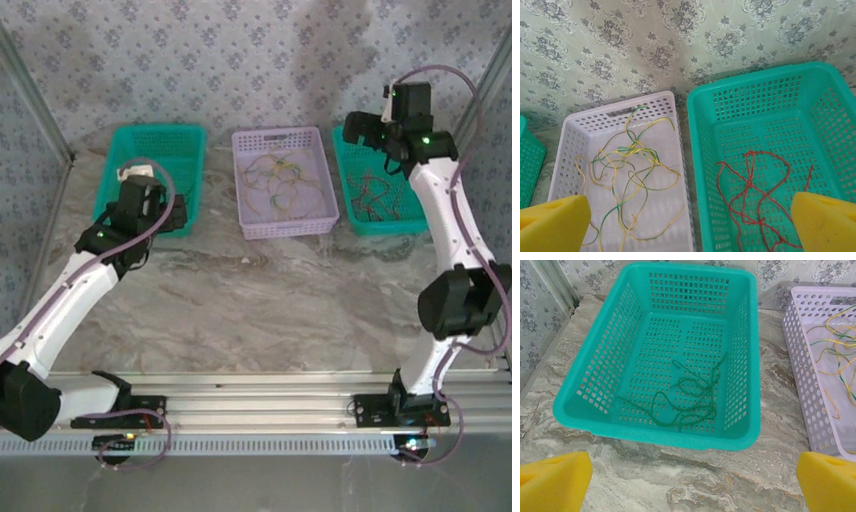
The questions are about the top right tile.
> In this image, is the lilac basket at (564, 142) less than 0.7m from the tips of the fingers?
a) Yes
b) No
a
